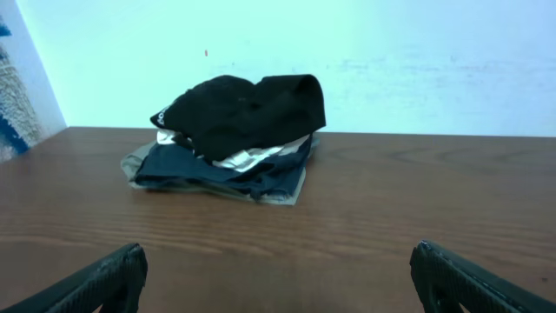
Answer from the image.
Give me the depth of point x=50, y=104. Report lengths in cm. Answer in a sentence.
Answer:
The distance from the camera to point x=50, y=104 is 62.1 centimetres.
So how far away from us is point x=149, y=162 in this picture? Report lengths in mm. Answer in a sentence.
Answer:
The camera is separated from point x=149, y=162 by 405 millimetres.
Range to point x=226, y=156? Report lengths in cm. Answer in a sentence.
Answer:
From the lens, point x=226, y=156 is about 38.2 centimetres away.
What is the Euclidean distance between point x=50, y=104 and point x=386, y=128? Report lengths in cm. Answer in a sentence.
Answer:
Point x=50, y=104 and point x=386, y=128 are 74.7 centimetres apart.
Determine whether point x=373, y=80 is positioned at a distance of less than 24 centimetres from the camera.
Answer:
no
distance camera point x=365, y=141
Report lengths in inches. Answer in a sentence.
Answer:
From the lens, point x=365, y=141 is about 23.4 inches away.
